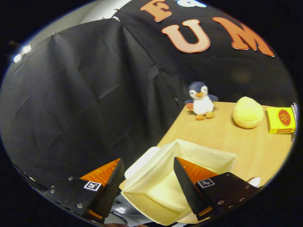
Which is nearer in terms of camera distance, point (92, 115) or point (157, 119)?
point (92, 115)

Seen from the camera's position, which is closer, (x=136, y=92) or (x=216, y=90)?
(x=216, y=90)

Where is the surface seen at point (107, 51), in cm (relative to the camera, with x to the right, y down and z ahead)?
(-32.2, -54.0, 59.6)

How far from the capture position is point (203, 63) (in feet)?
1.843

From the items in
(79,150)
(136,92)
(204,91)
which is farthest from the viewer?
(136,92)

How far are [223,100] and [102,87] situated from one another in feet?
2.859

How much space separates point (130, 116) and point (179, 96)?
471mm

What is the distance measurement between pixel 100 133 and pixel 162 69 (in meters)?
0.771

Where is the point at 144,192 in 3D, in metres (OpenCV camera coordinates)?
(-0.021, 0.338, 0.278)

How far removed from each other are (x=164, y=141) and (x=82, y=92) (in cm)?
62.0

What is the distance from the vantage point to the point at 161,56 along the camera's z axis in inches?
28.83

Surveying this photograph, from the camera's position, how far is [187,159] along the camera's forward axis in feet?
1.161

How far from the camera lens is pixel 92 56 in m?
0.537

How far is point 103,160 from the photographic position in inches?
26.51

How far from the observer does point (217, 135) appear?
1.371 feet

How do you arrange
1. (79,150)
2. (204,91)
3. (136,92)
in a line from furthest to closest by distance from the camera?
(136,92), (79,150), (204,91)

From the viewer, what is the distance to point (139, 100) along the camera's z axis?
848mm

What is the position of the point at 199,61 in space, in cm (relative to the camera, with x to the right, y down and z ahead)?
(33.3, -40.8, 57.2)

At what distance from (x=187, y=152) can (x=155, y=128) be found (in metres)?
0.647

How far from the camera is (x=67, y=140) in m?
0.501

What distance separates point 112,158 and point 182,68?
989mm

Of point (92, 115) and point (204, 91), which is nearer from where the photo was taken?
point (204, 91)

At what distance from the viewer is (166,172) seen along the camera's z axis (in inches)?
12.99
